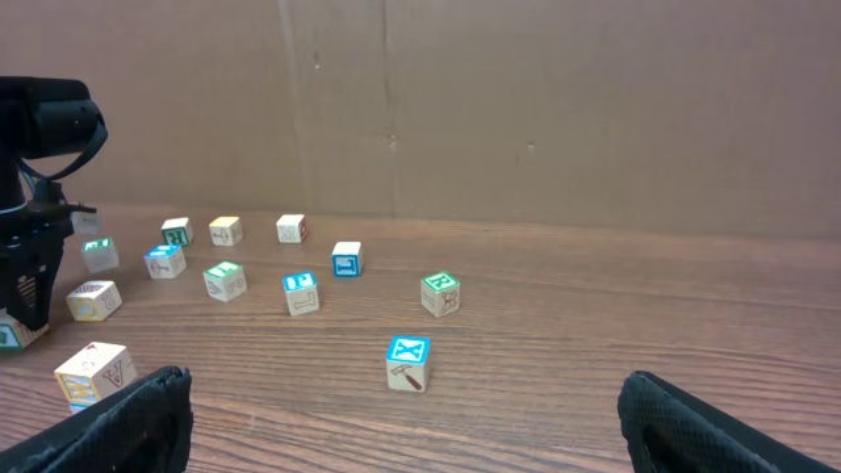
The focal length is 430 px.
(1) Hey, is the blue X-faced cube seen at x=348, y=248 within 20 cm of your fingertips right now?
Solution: Nope
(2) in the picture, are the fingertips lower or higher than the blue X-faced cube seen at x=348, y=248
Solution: Lower
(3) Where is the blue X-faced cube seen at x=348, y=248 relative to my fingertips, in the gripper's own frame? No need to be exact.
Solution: Left: 8 cm, down: 15 cm, forward: 37 cm
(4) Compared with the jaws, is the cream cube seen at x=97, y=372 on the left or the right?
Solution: Left
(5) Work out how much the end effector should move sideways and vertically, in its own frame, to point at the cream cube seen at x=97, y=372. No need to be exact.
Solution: Left: 22 cm, down: 14 cm
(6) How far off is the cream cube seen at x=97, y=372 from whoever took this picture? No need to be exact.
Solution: 29 cm
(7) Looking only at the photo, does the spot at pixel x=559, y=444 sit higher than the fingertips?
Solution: Nope
